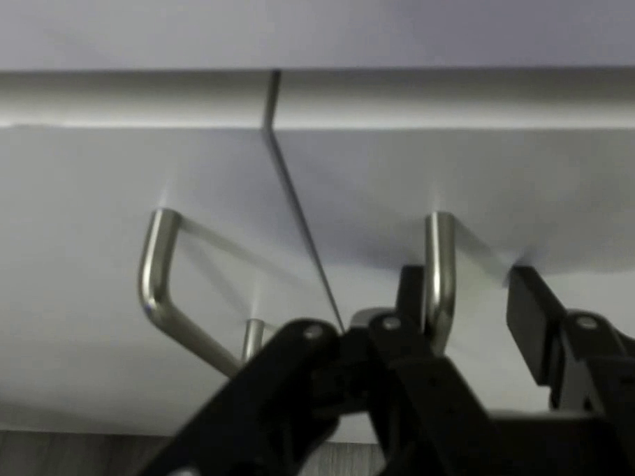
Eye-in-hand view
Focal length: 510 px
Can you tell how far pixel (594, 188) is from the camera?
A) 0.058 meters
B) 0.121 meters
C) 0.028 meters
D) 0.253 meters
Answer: B
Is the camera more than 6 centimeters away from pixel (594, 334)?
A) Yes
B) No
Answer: A
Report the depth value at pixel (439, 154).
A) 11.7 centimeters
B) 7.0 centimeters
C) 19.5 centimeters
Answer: A
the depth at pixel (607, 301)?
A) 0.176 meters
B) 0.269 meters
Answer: A
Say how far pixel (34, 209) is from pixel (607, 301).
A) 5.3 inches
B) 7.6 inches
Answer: B
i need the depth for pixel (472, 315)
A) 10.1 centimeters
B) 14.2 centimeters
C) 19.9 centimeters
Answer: C
